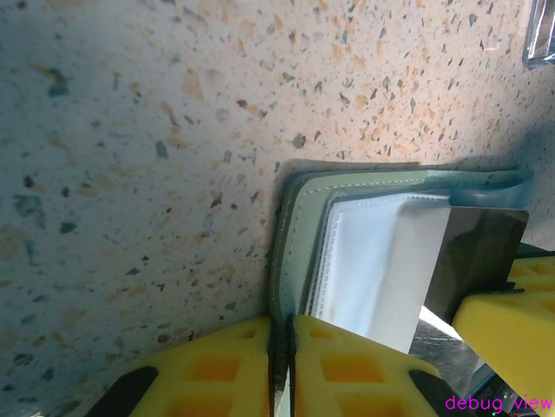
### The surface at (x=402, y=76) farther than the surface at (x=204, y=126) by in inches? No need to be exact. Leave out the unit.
1

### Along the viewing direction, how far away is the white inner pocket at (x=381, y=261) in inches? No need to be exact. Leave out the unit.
4

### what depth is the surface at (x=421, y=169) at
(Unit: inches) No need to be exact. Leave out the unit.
4

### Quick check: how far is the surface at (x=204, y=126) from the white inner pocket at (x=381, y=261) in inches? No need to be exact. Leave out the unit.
3

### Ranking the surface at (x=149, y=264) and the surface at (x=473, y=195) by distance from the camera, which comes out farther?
surface at (x=473, y=195)

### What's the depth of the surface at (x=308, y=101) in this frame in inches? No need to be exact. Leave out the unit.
3

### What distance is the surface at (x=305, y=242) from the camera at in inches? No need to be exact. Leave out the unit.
3

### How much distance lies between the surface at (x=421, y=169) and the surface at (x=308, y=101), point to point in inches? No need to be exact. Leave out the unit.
2

